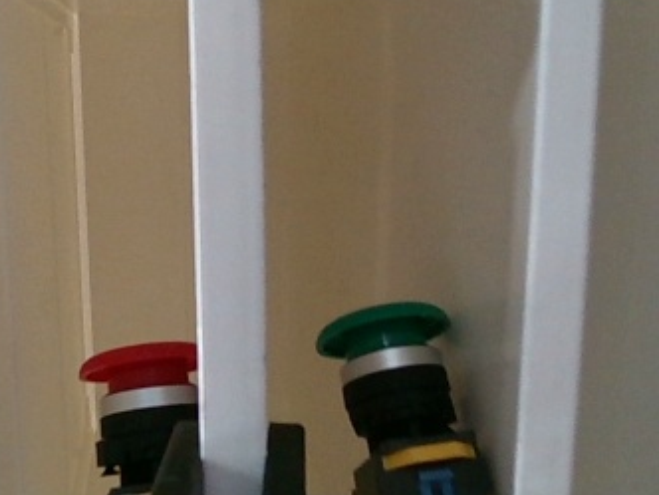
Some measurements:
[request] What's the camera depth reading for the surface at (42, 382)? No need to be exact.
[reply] 27 cm.
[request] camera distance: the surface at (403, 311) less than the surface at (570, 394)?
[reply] Nope.
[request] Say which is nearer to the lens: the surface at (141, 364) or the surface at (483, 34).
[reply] The surface at (483, 34).
